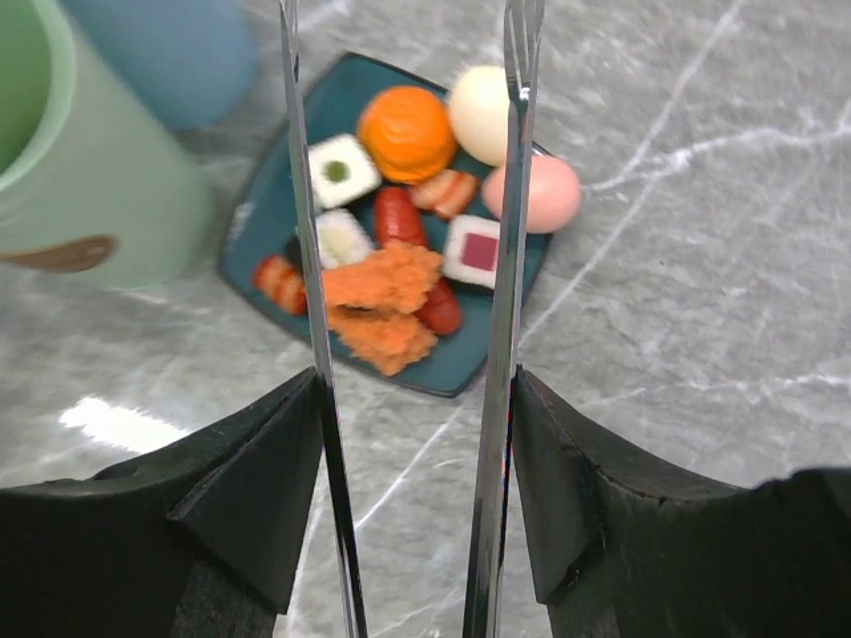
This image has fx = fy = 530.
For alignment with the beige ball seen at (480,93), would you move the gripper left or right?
I'd say right.

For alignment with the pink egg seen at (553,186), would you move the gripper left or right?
I'd say right.

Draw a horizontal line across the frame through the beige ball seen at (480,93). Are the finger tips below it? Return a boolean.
True.

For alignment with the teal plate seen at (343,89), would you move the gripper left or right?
I'd say left.

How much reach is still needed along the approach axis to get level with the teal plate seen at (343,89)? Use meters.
0.242 meters along the approach axis.

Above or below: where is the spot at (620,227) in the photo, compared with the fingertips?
In the photo, the spot at (620,227) is above the fingertips.

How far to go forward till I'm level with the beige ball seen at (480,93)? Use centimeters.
About 21.3 centimeters, forward only.

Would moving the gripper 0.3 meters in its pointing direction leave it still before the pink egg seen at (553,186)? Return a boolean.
false

